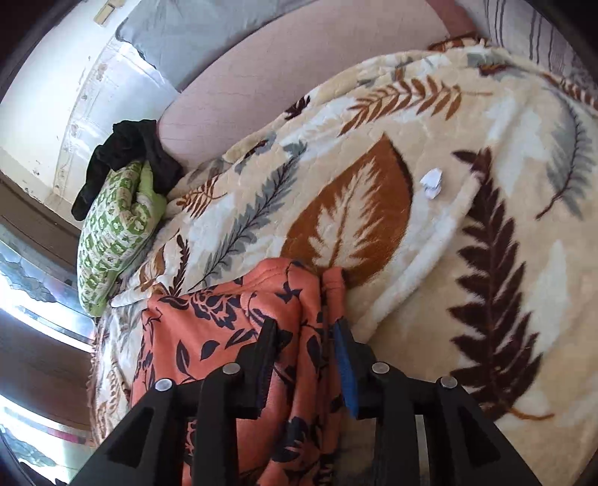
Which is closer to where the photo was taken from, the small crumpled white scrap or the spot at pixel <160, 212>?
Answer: the small crumpled white scrap
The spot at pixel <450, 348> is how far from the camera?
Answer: ~4 inches
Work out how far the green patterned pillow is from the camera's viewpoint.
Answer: ~15 inches
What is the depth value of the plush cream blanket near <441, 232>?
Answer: ~5 inches
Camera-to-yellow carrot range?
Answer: not in this picture
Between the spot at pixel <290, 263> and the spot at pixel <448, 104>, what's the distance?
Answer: ~9 inches
